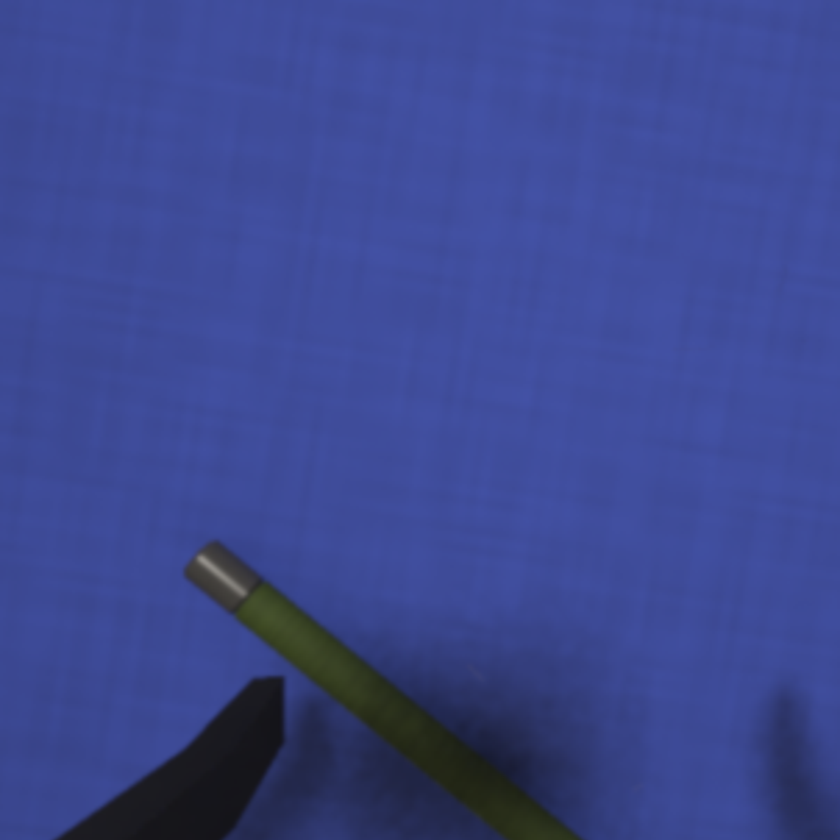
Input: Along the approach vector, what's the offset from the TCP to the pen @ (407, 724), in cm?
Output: 3.2 cm
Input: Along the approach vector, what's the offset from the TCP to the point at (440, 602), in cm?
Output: 4.1 cm
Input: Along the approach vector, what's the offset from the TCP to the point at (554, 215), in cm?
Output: 4.2 cm
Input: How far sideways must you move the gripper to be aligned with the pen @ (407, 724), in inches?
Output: Left by 1.3 in
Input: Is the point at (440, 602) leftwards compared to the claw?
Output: Yes
